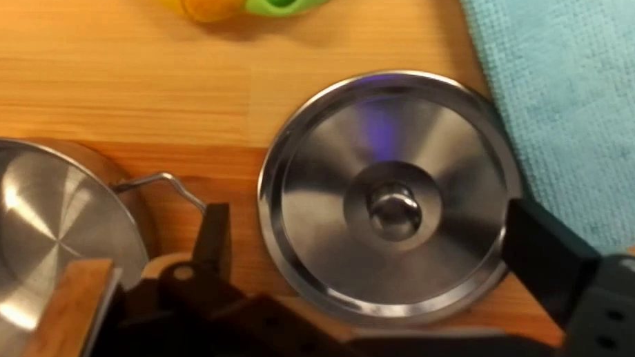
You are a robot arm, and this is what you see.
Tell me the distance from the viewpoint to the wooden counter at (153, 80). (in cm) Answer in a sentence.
The depth is 18.6 cm.

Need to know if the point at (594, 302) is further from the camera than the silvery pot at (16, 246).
No.

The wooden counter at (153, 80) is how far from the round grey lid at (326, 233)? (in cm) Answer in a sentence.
They're about 8.7 cm apart.

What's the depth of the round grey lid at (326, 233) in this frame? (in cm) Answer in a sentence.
The camera is 19.6 cm from the round grey lid at (326, 233).

